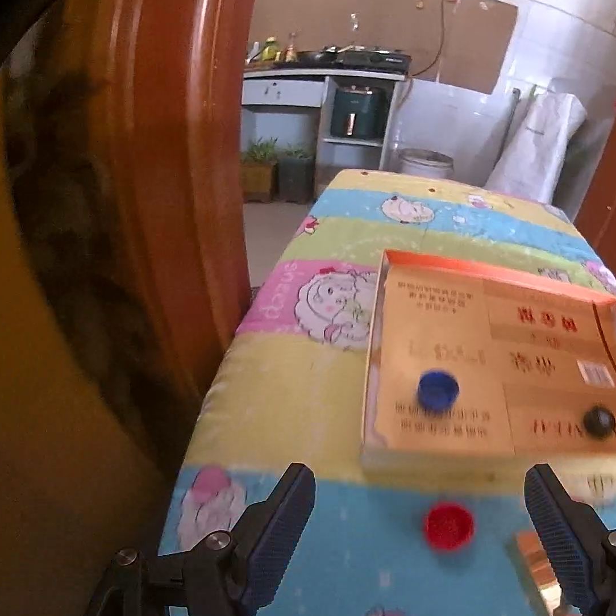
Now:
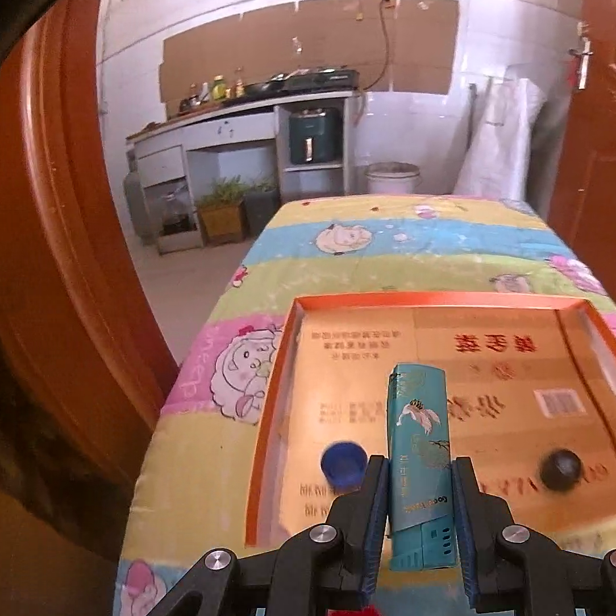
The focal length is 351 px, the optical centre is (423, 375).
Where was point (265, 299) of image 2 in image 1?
[340, 248]
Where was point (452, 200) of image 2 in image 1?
[499, 196]
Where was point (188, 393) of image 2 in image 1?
[270, 316]
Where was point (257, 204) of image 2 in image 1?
[290, 169]
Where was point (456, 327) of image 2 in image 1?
[517, 300]
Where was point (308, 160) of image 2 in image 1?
[349, 134]
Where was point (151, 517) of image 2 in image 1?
[229, 423]
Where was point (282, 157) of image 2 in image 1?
[323, 127]
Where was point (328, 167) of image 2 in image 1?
[367, 145]
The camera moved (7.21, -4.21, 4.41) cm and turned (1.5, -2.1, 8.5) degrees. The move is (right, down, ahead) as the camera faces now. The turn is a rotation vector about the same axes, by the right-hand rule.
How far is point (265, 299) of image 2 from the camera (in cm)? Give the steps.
In image 1: (340, 248)
Lens distortion: too large to triangulate
Depth ~ 35.6 cm
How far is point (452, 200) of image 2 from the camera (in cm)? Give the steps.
In image 1: (499, 196)
Lens distortion: too large to triangulate
Depth ~ 60.9 cm
